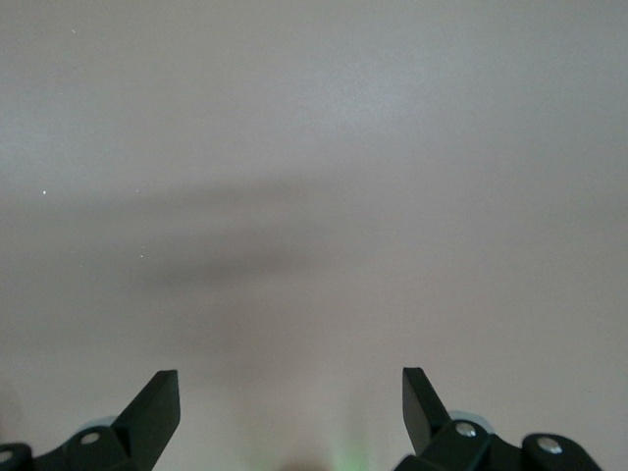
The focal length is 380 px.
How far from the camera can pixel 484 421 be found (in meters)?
0.651

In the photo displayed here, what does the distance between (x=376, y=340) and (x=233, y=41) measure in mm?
484

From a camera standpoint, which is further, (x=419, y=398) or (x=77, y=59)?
(x=77, y=59)

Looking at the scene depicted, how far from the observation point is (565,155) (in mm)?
535

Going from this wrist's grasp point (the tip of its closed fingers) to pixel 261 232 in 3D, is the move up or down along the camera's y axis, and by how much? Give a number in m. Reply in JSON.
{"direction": "up", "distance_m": 0.067}

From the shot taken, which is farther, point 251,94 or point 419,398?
point 251,94

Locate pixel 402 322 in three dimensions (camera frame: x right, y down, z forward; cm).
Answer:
(13.6, 13.5, 60.0)

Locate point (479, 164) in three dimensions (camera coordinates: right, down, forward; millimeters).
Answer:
(232, -103, 538)

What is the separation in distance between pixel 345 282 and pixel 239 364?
0.222m

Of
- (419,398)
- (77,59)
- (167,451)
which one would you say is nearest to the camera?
(419,398)

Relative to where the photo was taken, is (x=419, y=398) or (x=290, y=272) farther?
(x=290, y=272)

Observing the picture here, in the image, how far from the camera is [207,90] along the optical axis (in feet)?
1.672

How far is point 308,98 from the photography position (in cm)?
51.3

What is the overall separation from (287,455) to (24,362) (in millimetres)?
465

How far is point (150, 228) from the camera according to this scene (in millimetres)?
558

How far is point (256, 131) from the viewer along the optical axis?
20.62 inches

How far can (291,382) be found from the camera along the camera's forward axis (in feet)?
2.057

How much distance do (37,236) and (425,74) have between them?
604 millimetres

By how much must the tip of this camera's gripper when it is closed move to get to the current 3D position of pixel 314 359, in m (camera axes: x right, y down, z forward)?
(0.008, 0.139, 0.453)

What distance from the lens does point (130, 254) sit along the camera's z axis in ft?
1.864

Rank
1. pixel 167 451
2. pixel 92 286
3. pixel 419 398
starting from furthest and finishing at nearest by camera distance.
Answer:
pixel 167 451 → pixel 92 286 → pixel 419 398

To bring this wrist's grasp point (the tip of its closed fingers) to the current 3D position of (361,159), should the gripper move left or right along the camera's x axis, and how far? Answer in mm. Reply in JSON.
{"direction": "right", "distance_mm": 74}

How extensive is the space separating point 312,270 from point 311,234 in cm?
5.7

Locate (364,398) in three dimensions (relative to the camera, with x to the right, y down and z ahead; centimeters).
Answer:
(8.1, 27.2, 63.7)

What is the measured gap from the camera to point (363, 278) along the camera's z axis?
1.906 feet

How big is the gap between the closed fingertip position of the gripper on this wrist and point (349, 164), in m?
0.411

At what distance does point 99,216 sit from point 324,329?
378 mm
